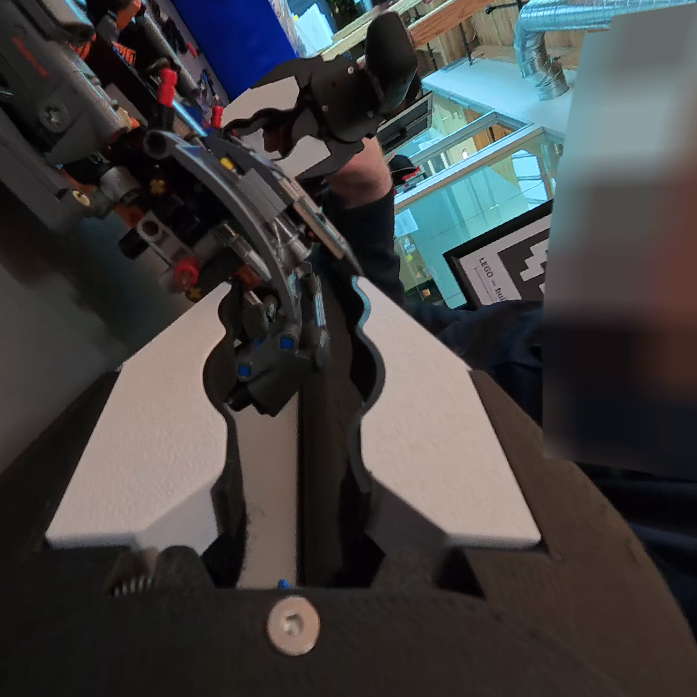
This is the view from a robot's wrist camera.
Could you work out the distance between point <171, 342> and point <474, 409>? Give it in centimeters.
Around 6.7 centimeters.
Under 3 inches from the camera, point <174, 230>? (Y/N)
N
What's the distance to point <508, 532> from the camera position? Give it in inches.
It's 2.7 inches away.
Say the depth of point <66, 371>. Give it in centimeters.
Roughly 13.9 centimeters.
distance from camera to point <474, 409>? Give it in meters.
Point <474, 409> sits about 0.088 meters away.
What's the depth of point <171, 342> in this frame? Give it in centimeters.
Estimated at 9.7 centimeters.
